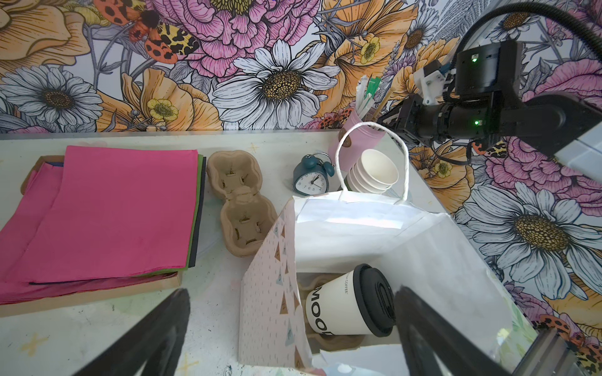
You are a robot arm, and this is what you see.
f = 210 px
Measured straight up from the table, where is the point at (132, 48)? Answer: Its height is 6.5 in.
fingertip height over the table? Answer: The tips are 12.4 in up.
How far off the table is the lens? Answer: It's 16.4 in up.
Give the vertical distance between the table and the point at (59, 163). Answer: Its height is 1.9 in.
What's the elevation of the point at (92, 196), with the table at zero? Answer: Its height is 2.0 in.
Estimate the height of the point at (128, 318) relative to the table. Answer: Its height is 0.0 in.
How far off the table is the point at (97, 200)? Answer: It's 2.0 in up.
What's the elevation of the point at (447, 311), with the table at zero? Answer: Its height is 8.2 in.
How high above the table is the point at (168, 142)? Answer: Its height is 0.0 in.
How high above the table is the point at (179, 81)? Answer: Its height is 4.4 in.
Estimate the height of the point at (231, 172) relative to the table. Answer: It's 0.9 in up.
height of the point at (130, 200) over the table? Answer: It's 2.2 in up.
